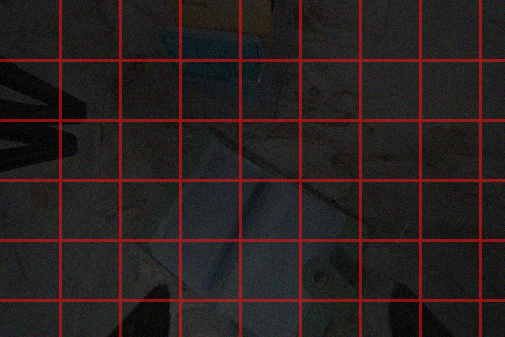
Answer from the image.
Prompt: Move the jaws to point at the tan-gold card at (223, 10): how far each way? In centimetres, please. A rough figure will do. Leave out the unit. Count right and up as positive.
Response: [-4, 6]

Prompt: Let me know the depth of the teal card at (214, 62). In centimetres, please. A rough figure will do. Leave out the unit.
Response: 25

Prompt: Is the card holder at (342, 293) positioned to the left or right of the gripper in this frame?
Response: right

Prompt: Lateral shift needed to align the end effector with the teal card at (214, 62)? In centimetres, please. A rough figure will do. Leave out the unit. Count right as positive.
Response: -5

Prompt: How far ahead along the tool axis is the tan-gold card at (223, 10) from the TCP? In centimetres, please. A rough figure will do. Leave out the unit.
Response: 20

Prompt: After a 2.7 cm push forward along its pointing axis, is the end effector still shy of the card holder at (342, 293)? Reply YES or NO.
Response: YES

